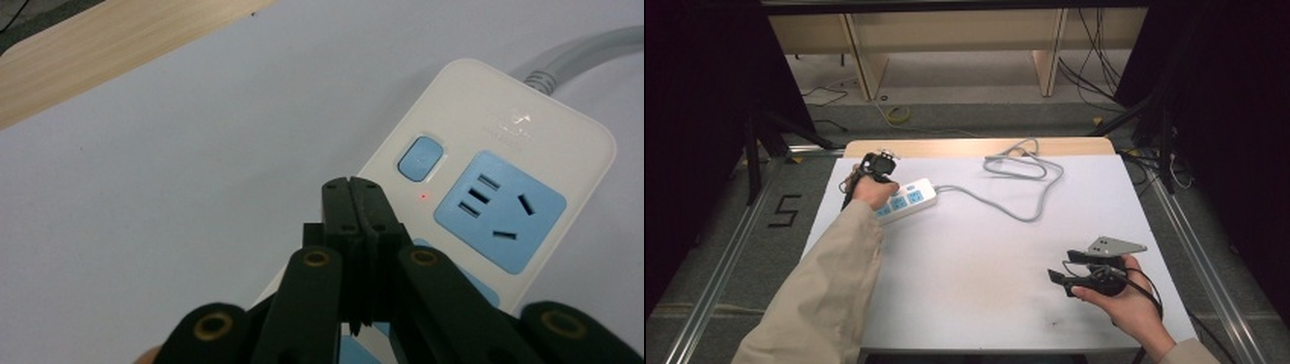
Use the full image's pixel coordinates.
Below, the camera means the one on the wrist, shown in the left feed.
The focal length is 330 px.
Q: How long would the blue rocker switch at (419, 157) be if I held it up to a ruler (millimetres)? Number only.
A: 19
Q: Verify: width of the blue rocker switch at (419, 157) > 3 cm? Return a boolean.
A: false
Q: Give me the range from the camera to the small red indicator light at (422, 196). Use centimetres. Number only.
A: 12.2
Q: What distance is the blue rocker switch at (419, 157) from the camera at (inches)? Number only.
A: 5.0
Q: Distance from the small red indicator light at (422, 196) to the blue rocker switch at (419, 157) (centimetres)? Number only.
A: 1.5
